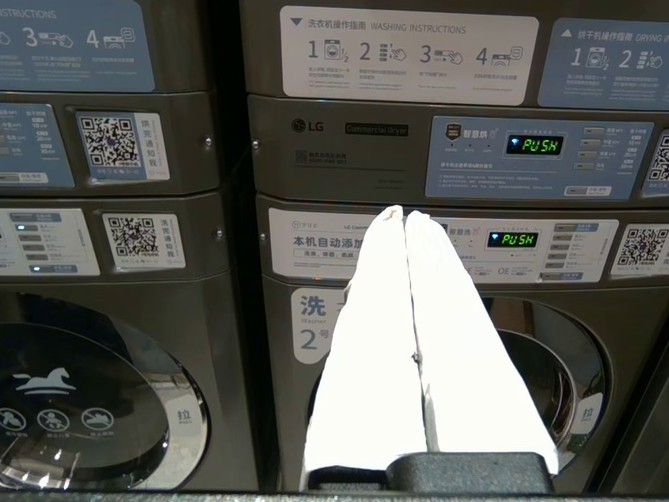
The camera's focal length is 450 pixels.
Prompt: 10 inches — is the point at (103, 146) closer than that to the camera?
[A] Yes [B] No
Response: B

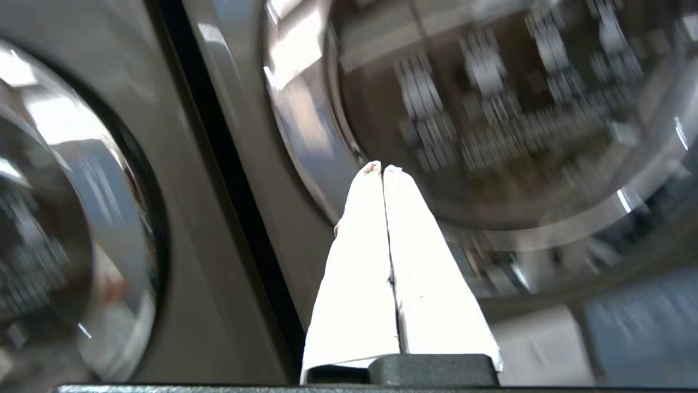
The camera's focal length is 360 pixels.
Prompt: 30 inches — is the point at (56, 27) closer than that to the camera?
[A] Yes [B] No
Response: A

